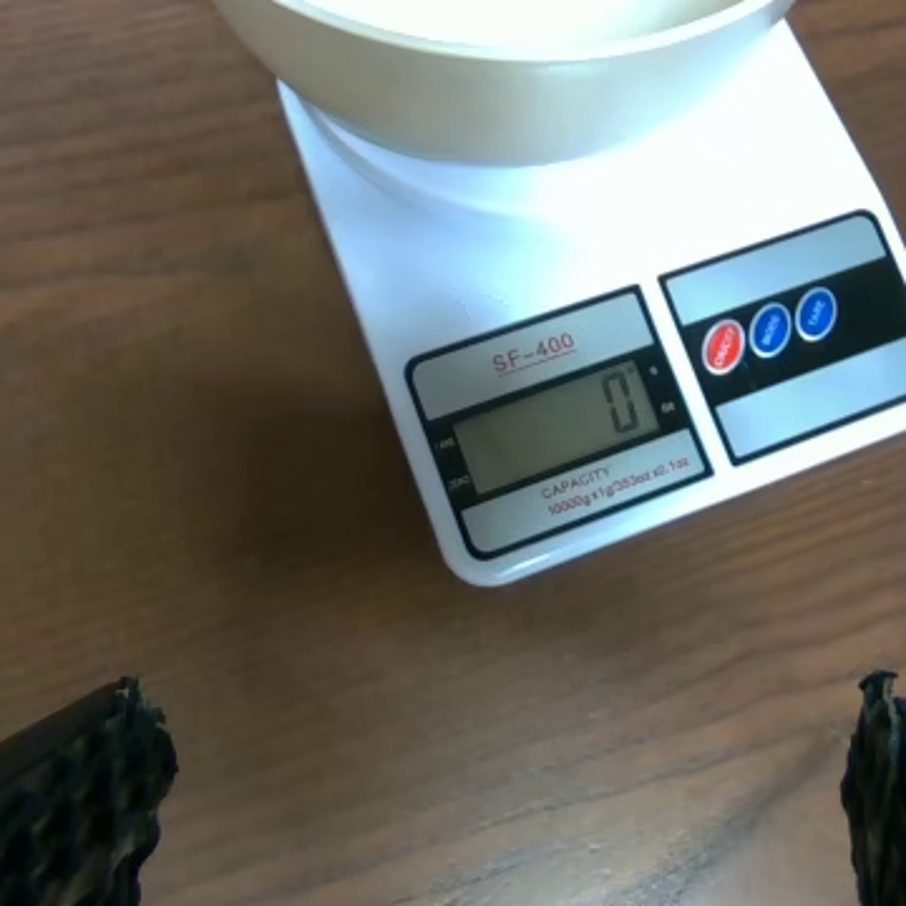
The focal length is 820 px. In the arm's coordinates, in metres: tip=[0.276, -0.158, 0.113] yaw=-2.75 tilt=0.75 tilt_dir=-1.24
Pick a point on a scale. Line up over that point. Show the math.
Scale: pixel (650, 328)
Where the gripper would land: (480, 722)
Offset right in the picture ~ 0.042 m
Offset up in the picture ~ 0.103 m
Picture right, in the arm's axes = (cos(yaw), sin(yaw)) = (cos(-2.75), sin(-2.75)) = (-0.924, -0.382)
Picture up, in the arm's axes = (-sin(yaw), cos(yaw)) = (0.382, -0.924)
Move = offset right * picture right + offset up * picture up = 0.042 * (-0.924, -0.382) + 0.103 * (0.382, -0.924) = (0.001, -0.111) m
Target = tip + move = (0.276, -0.158) + (0.001, -0.111) = (0.277, -0.269) m
Distance to move = sqrt(0.001**2 + (-0.111)**2) = 0.111 m
Already lined up (within 0.02 m)? 0.111 >= 0.02, so no
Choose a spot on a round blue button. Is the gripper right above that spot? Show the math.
Round blue button: pixel (819, 305)
Where the gripper would land: (480, 722)
Offset right in the picture ~ 0.091 m
Offset up in the picture ~ 0.112 m
Picture right, in the arm's axes = (cos(yaw), sin(yaw)) = (cos(-2.75), sin(-2.75)) = (-0.924, -0.382)
Picture up, in the arm's axes = (-sin(yaw), cos(yaw)) = (0.382, -0.924)
Move = offset right * picture right + offset up * picture up = 0.091 * (-0.924, -0.382) + 0.112 * (0.382, -0.924) = (-0.041, -0.138) m
Target = tip + move = (0.276, -0.158) + (-0.041, -0.138) = (0.235, -0.296) m
Distance to move = sqrt((-0.041)**2 + (-0.138)**2) = 0.144 m
Lined up (within 0.02 m)? 0.144 >= 0.02, so no
